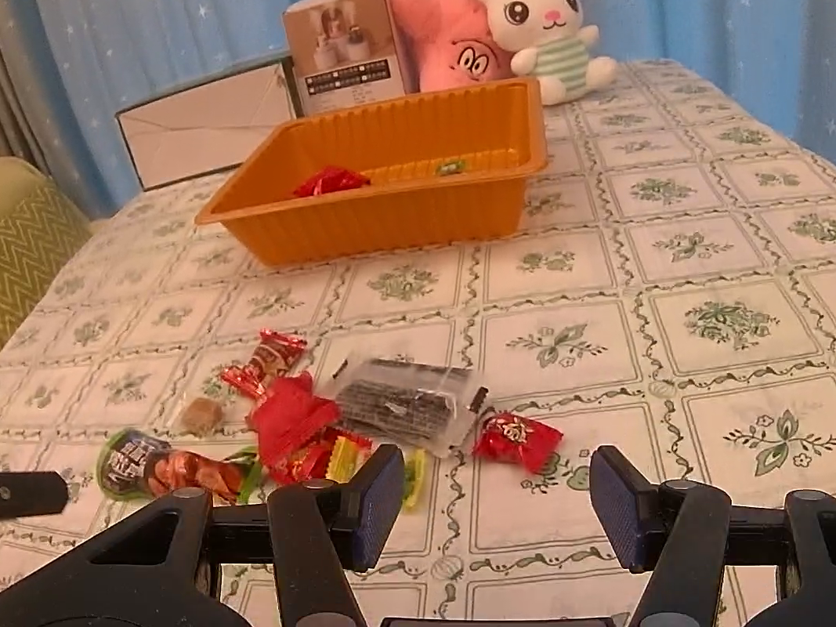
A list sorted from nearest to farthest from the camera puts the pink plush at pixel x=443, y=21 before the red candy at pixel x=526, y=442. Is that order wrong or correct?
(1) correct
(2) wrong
2
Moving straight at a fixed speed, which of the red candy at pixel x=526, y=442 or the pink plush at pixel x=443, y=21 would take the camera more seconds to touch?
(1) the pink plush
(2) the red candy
1
